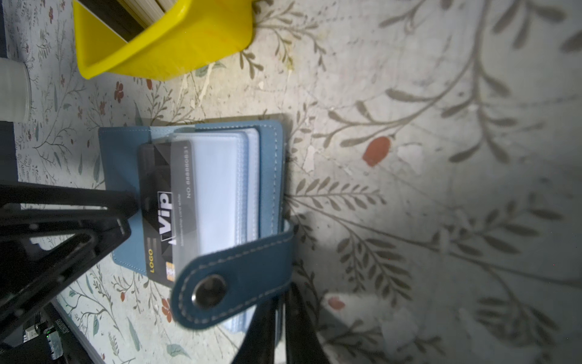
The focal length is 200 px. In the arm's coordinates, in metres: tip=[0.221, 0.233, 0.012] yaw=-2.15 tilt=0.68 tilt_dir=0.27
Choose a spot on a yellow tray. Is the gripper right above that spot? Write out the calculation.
Yellow tray: pixel (205, 29)
Going straight down, the gripper lands at: (283, 295)
Gap right in the picture ≈ -0.019 m
Gap up in the picture ≈ 0.104 m
Picture right, in the arm's axes = (cos(yaw), sin(yaw)) = (cos(-2.15), sin(-2.15)) = (-0.547, -0.837)
Picture up, in the arm's axes = (-sin(yaw), cos(yaw)) = (0.837, -0.547)
Move = gap right × picture right + gap up × picture up = -0.019 × (-0.547, -0.837) + 0.104 × (0.837, -0.547) = (0.097, -0.041) m
Goal = tip + move = (0.221, 0.233) + (0.097, -0.041) = (0.318, 0.192) m
Length of the move = √(0.097² + (-0.041)²) = 0.105 m
Lined up (within 0.02 m)? 0.105 ≥ 0.02, so no
